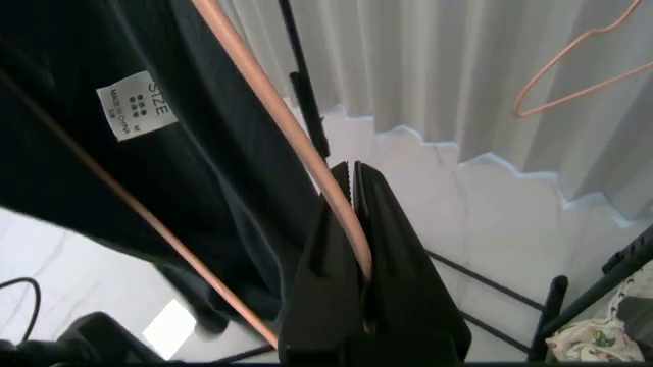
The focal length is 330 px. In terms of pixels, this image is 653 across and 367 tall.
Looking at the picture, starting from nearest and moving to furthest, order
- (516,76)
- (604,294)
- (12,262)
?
(604,294)
(516,76)
(12,262)

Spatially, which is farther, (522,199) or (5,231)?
(5,231)

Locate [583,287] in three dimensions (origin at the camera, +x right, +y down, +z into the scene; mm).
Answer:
(820, 331, 1026)

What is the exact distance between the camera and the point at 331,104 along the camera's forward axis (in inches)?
69.29

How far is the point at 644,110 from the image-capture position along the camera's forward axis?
885 mm

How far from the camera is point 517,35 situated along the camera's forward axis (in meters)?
0.98

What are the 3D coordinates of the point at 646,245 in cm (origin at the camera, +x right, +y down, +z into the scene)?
(52.3, 10.0, 52.5)

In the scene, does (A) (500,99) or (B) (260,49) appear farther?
(B) (260,49)

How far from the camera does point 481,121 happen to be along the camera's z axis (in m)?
1.25

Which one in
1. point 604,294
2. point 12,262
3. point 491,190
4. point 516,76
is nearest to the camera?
point 604,294

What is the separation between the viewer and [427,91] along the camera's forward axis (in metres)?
1.31

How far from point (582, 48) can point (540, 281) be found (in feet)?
2.36

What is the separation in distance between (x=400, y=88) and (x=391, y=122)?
0.648 ft

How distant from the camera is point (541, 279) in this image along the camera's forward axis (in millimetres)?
1069

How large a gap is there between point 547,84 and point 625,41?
0.20 meters

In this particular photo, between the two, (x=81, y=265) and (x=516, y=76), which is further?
(x=81, y=265)

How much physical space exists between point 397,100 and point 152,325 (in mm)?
1368

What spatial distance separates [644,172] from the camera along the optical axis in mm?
1015

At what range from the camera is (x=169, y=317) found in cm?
124.7

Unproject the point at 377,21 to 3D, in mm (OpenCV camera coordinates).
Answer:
(191, -596, 1197)

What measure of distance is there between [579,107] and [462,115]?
36.6 cm

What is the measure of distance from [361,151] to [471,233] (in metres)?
0.62

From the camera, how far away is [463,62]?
1.14m
